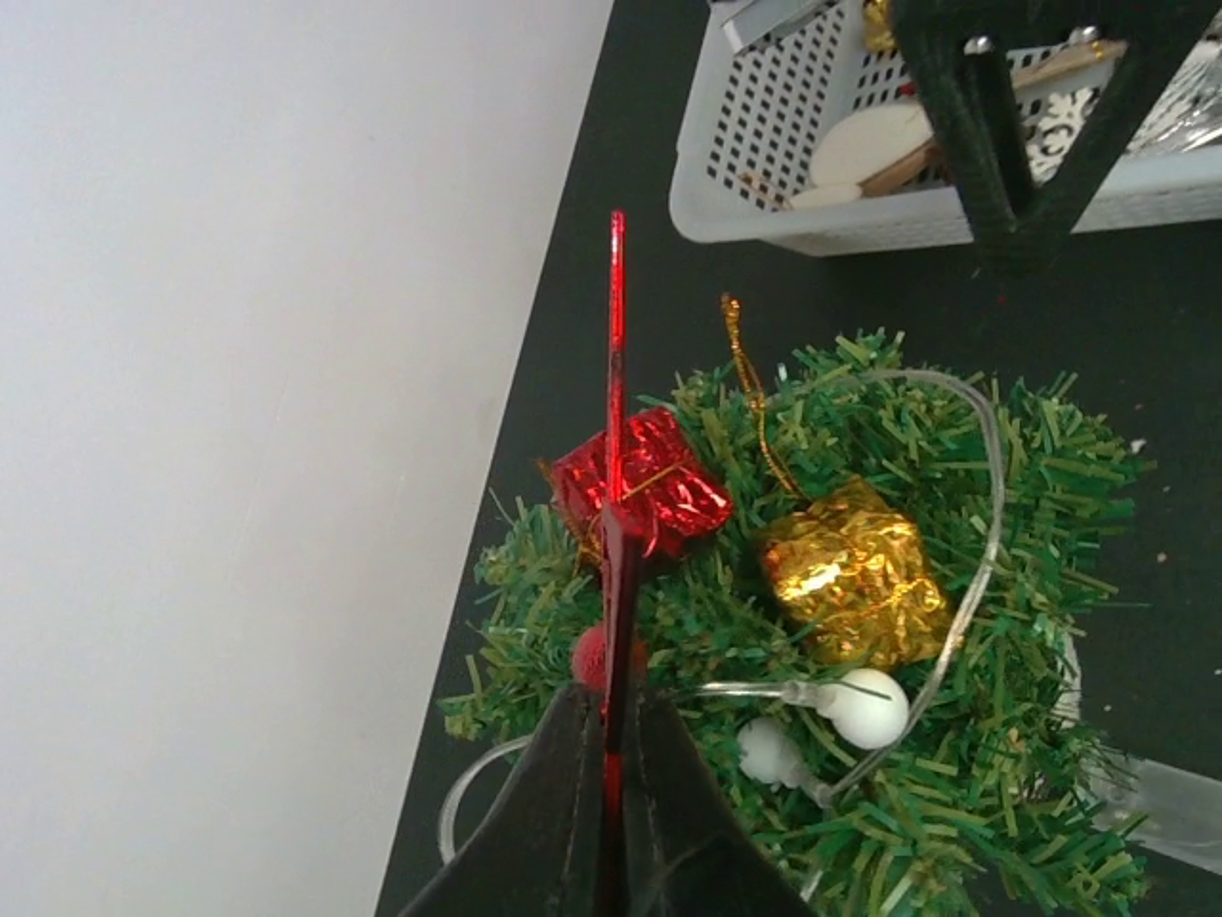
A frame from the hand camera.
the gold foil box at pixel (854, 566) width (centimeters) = 3.1
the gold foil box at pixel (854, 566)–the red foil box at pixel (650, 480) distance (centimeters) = 4.9
